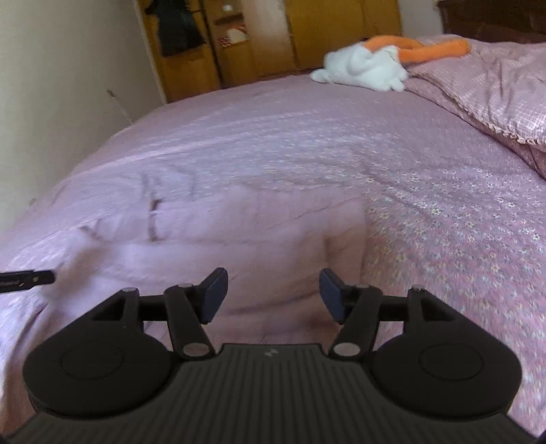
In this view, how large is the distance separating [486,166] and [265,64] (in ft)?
8.72

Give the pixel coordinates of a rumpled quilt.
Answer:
[494,89]

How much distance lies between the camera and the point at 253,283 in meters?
0.24

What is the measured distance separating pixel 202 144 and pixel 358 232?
47.3 centimetres

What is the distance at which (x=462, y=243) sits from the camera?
0.23 metres

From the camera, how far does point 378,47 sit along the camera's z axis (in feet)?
2.34

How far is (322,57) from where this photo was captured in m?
2.26

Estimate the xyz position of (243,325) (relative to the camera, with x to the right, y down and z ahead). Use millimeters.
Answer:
(-27, 95, 208)

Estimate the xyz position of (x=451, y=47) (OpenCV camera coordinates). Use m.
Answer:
(0.670, -0.642, 0.621)

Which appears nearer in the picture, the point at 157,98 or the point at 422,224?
the point at 422,224

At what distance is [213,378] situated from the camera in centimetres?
4.6

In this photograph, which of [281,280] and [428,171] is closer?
[281,280]

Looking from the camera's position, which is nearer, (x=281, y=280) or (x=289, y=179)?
(x=281, y=280)

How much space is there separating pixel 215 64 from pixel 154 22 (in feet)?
3.96

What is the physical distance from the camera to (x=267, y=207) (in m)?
0.34

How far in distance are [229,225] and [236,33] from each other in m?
2.91

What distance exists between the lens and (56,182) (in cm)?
158.9

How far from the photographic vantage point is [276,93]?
0.96 metres
